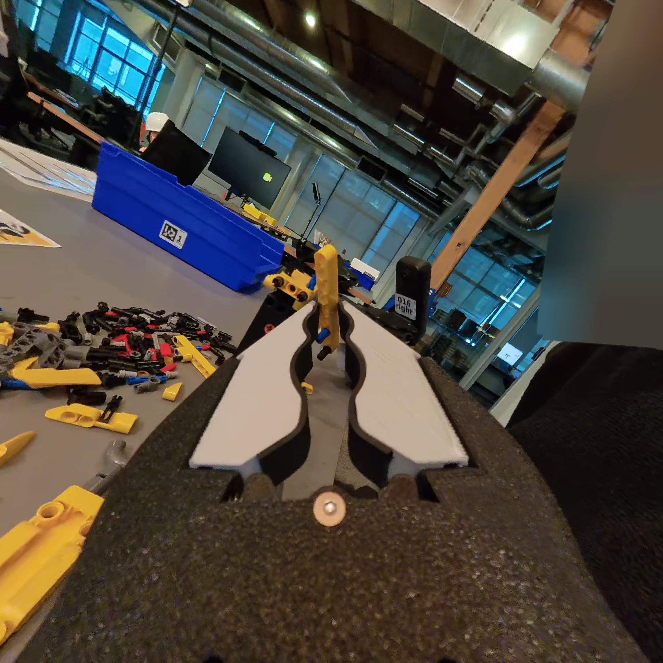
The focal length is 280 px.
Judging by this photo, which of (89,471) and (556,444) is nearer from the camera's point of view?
(89,471)

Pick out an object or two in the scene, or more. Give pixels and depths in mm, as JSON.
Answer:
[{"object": "grey table", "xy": [107, 272], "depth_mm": 302}]

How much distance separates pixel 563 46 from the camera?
2.268 m

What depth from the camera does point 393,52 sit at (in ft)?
10.868

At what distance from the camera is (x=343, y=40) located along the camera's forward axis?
137.59 inches

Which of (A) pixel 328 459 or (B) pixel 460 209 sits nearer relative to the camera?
(A) pixel 328 459

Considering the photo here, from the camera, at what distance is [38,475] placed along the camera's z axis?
120mm

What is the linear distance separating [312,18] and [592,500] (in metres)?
5.245

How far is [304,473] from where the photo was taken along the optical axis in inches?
8.17

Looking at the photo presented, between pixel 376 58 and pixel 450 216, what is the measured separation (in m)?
2.348

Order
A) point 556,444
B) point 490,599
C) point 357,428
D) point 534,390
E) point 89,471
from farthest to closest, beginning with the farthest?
point 534,390 > point 556,444 > point 89,471 > point 357,428 > point 490,599

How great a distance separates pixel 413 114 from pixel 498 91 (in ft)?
5.610

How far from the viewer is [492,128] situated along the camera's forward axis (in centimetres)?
260.8

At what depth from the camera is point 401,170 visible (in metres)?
4.925

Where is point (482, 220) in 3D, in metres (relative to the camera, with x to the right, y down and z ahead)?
(1.399, -1.028, 2.576)

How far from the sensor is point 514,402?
2.638m

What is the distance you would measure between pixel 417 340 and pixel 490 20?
9.059 ft

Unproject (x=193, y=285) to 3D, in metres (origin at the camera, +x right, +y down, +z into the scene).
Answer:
(-0.202, -0.068, 0.409)
